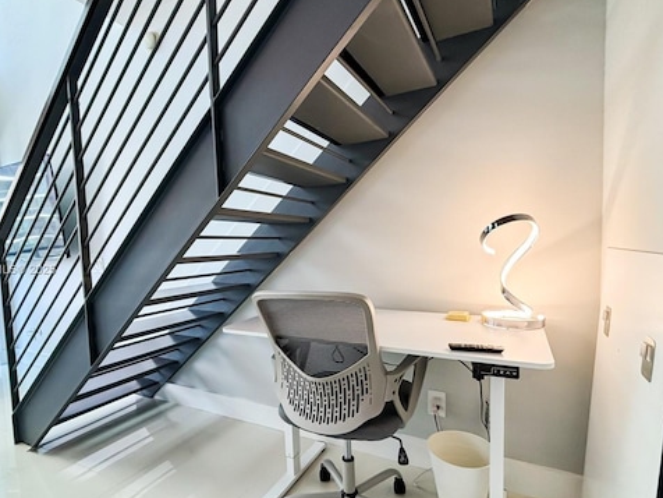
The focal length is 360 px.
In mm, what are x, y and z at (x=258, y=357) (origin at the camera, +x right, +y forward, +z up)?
(-477, 2310, -711)

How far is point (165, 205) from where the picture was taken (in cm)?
147

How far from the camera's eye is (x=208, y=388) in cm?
252

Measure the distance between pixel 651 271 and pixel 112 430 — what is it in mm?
2827

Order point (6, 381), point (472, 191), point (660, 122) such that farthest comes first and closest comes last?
point (6, 381), point (472, 191), point (660, 122)

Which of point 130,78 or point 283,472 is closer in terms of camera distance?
point 283,472

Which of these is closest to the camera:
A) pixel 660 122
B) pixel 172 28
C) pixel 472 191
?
pixel 660 122

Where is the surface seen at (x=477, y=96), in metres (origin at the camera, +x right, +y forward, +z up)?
(0.65, 1.69, 0.67)

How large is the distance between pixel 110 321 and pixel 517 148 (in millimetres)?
1997

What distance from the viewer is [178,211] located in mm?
1438

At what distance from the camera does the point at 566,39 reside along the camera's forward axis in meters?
1.54

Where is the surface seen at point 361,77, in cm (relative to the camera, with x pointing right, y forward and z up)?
(12, 155, 70)

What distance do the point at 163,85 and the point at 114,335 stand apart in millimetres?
1761

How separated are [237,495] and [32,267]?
317cm

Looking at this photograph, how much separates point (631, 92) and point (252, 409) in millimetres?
2411

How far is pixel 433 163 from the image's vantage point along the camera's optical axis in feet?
5.85

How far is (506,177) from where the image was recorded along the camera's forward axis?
165 cm

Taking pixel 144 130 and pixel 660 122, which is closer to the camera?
pixel 660 122

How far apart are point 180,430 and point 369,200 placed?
1.87 meters

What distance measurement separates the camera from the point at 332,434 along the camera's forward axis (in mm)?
1265

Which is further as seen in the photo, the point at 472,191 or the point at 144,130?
the point at 144,130

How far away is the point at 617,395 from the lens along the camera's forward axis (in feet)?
3.65

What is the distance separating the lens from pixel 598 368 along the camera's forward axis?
55.8 inches
